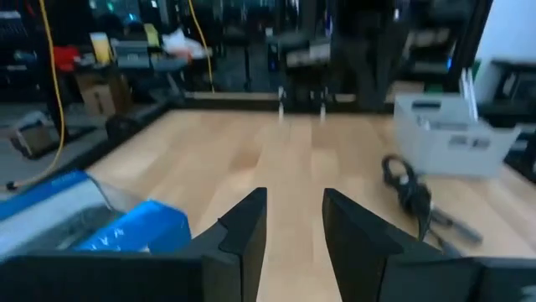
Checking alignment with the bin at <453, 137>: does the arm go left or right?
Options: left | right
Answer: right
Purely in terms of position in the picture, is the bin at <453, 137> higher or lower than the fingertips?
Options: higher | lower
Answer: higher
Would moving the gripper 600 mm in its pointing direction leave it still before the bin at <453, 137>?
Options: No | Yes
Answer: No
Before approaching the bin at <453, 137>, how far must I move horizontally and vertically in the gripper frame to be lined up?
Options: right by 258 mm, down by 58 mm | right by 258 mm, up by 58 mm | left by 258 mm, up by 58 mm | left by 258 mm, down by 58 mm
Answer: right by 258 mm, down by 58 mm
